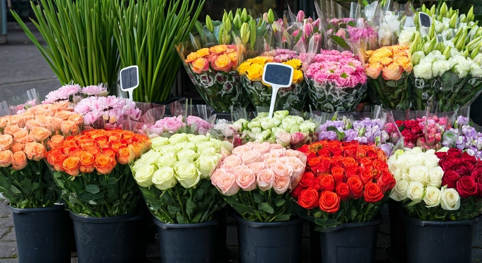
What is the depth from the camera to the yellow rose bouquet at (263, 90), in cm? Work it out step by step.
Edges: (241, 79), (304, 79)
True size across the line of sight ≈ 30.0 cm
Apparent size = 304 − 241 = 63 px
Focal length ≈ 520 px
Depth = focal length × true size ÷ apparent size = 520 × 30.0 ÷ 63 = 247.6 cm
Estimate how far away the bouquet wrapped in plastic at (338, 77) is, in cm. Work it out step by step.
Edges: (305, 78), (366, 78)
True size across the line of sight ≈ 28.3 cm
Apparent size = 366 − 305 = 61 px
Depth = focal length × true size ÷ apparent size = 520 × 28.3 ÷ 61 = 241.2 cm
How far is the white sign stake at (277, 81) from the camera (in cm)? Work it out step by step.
Edges: (279, 62), (271, 118)
True size across the line of sight ≈ 24.2 cm
Apparent size = √((279 − 271)² + (118 − 62)²) = 57 px
Depth = focal length × true size ÷ apparent size = 520 × 24.2 ÷ 57 = 220.8 cm
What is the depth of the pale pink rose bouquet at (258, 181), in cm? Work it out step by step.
Edges: (211, 176), (302, 175)
True size across the line of sight ≈ 31.8 cm
Apparent size = √((302 − 211)² + (176 − 175)²) = 91 px
Depth = focal length × true size ÷ apparent size = 520 × 31.8 ÷ 91 = 181.7 cm
